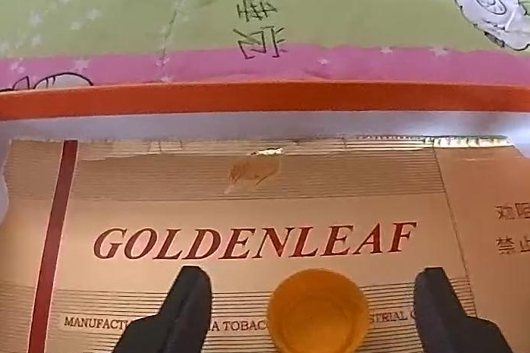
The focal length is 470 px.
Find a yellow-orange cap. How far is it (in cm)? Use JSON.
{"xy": [317, 319], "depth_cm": 13.7}
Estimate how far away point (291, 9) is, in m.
0.245
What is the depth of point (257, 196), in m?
0.169
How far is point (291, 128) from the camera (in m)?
0.178
